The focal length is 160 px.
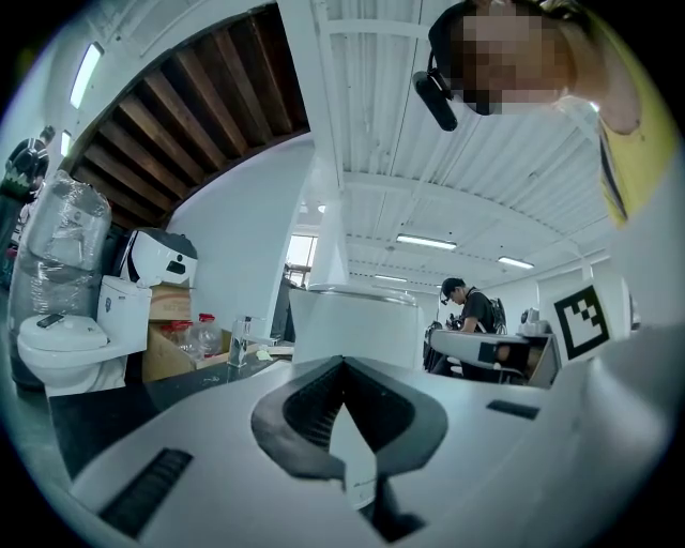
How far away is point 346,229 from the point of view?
3676 mm

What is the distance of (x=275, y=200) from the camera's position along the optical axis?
1325 mm

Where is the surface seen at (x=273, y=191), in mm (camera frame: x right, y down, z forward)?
(-637, -788, 1359)

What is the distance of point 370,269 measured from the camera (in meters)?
4.531

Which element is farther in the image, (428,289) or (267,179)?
(428,289)

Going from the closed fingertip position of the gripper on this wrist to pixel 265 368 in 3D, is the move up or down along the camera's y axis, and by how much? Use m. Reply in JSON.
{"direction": "down", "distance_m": 0.285}

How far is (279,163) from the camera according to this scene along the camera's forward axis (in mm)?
1459

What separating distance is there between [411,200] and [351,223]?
4.912ft

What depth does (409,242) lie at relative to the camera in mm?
3205

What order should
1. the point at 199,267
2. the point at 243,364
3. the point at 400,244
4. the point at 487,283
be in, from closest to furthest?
1. the point at 243,364
2. the point at 199,267
3. the point at 400,244
4. the point at 487,283

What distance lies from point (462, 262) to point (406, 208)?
237.2 cm

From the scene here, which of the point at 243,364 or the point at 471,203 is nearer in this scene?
the point at 243,364

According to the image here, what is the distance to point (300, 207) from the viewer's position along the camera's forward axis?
1.384 metres

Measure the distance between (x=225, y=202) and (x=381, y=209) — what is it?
2.422 meters

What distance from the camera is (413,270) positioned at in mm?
4082

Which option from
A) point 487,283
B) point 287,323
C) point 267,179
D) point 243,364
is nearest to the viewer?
point 243,364

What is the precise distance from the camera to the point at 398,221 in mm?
2881

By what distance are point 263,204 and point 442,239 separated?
3398 mm

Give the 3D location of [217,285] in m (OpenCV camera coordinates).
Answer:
(-1.037, 0.089, 1.167)

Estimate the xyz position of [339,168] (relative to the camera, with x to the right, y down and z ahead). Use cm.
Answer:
(-1.7, -129.4, 176.3)

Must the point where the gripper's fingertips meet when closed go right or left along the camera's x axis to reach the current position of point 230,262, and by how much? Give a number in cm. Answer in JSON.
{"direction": "left", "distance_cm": 93.7}

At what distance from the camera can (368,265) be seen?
4720 millimetres

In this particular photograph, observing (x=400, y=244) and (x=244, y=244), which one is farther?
(x=400, y=244)

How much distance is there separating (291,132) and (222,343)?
2129 mm

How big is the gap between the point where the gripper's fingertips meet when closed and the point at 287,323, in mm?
1910

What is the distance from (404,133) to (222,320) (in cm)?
253.2

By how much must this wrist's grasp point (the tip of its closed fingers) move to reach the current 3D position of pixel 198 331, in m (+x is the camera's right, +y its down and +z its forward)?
(-1.024, 0.351, 0.786)
